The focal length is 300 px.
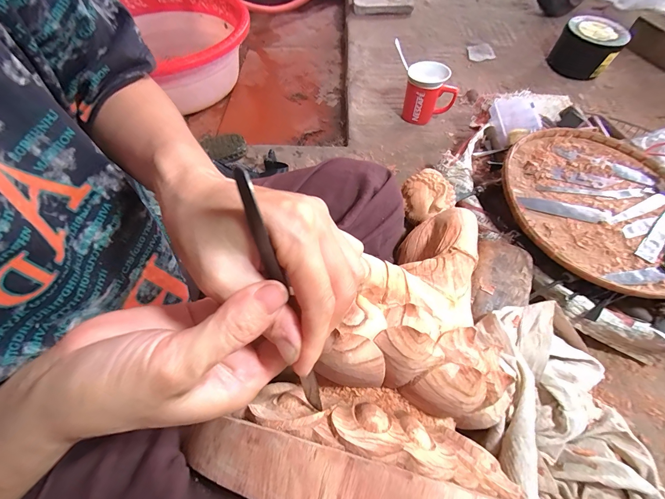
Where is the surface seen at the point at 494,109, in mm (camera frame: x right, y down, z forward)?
(323, -279, 602)

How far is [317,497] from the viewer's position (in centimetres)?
14.4

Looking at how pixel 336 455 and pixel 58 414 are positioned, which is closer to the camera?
pixel 58 414

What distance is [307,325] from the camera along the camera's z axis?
5.55 inches

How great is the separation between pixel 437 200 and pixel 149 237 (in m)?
0.325

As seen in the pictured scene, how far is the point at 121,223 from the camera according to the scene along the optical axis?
0.732 feet

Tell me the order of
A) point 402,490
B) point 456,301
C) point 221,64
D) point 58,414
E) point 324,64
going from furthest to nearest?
point 324,64 → point 221,64 → point 456,301 → point 402,490 → point 58,414

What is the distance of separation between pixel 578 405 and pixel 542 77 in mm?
863

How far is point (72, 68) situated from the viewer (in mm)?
217

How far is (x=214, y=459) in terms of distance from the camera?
17.2cm

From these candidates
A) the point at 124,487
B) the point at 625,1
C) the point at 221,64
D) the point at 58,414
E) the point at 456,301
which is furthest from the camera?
the point at 625,1

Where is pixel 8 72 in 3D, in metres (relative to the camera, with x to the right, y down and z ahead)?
(-0.167, -0.091, 0.156)

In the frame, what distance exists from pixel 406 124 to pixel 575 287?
49.1 centimetres

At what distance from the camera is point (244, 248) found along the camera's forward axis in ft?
0.455

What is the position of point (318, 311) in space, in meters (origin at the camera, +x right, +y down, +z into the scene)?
(-0.006, 0.028, 0.137)

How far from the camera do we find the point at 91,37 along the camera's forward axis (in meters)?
0.213

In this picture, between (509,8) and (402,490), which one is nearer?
(402,490)

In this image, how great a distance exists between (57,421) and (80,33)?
243 millimetres

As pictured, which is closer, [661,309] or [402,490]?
[402,490]

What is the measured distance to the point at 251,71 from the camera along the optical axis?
0.930 meters

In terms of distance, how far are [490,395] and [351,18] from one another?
1.197 meters

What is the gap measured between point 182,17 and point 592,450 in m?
1.339

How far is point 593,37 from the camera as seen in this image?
31.11 inches
